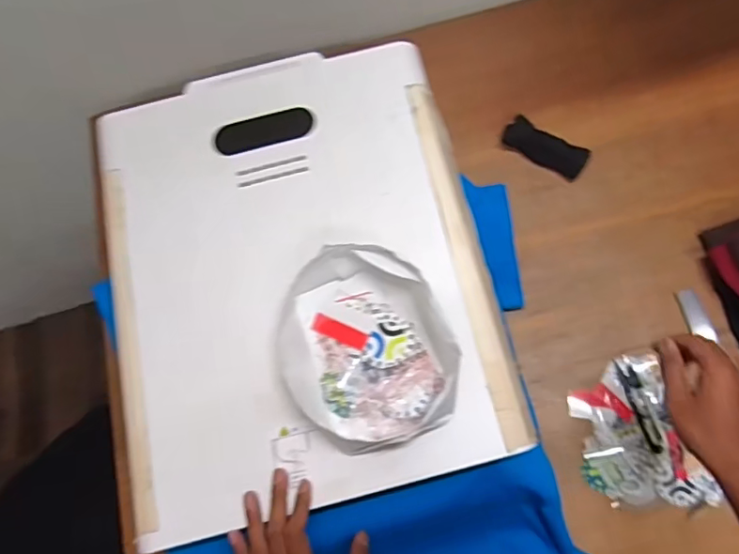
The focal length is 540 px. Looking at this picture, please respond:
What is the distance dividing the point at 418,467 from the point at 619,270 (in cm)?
39.0

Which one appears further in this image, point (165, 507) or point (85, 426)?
point (85, 426)

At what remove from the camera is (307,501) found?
52.5 cm

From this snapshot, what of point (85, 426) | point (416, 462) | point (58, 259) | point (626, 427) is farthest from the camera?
point (58, 259)

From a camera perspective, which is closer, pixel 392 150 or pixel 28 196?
pixel 392 150

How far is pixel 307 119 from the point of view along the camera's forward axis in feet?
2.17

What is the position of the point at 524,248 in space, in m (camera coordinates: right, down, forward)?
(0.217, -0.040, 0.742)

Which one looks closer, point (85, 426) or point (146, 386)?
point (146, 386)

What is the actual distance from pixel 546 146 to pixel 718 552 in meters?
0.56

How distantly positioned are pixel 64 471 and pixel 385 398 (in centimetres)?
83.5

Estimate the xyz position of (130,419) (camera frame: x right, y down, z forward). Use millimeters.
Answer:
(-245, 147, 587)

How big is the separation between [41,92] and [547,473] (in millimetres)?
1876

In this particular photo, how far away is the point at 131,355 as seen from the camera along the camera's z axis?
0.60m

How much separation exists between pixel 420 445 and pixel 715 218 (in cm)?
53.9

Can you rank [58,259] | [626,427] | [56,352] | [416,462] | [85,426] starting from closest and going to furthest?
1. [416,462]
2. [626,427]
3. [85,426]
4. [56,352]
5. [58,259]

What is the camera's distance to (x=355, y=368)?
556 millimetres

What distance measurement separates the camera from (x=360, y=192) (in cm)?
62.3

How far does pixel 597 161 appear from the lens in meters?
0.76

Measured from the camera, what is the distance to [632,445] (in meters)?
0.65

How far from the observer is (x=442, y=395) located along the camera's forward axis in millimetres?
502

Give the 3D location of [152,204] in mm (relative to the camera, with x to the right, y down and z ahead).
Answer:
(-247, -84, 649)

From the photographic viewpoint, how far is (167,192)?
65.1 centimetres

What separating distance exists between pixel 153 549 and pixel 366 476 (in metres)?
0.21
